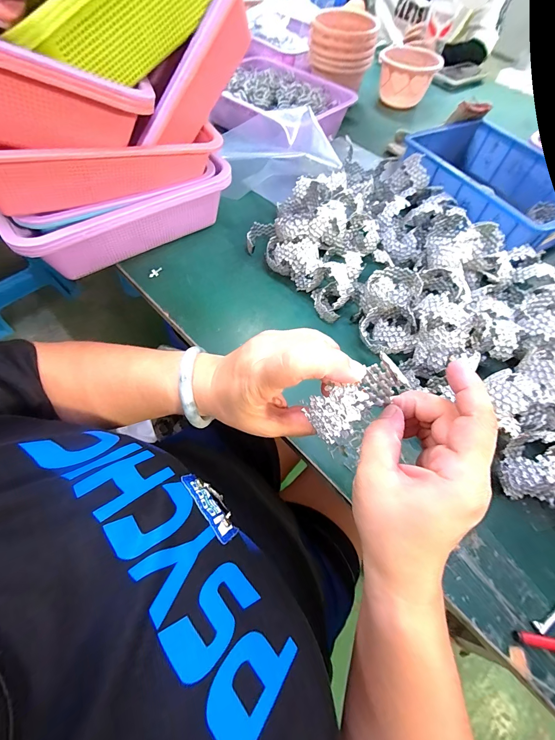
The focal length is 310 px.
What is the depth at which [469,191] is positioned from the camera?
492mm

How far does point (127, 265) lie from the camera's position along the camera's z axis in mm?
453

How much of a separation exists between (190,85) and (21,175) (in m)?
0.208

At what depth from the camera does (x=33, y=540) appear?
14.0 centimetres

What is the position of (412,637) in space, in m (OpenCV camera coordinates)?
(0.074, 0.146, 0.174)

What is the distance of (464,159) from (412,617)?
2.646 ft

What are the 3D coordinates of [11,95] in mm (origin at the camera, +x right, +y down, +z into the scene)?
(-236, -244, 263)

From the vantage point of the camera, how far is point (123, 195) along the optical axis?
15.29 inches

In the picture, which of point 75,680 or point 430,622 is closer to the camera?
point 75,680

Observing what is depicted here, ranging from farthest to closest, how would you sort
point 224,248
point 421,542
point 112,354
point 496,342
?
point 224,248 > point 496,342 > point 112,354 > point 421,542

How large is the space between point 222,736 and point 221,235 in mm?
526

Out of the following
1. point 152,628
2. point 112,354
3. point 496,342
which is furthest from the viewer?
point 496,342

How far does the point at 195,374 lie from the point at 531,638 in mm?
347

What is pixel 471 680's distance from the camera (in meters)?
0.793

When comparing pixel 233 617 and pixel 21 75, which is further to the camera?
pixel 21 75

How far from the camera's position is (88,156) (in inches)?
12.46

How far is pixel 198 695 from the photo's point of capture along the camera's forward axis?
0.451 feet

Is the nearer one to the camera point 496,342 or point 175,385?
point 175,385

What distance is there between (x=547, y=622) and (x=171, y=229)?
60.2 cm

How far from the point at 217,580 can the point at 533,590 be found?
0.960ft

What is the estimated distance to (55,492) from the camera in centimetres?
15.8

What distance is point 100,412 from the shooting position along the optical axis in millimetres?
264

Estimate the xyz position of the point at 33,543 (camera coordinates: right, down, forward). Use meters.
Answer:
(-0.110, 0.078, 0.140)
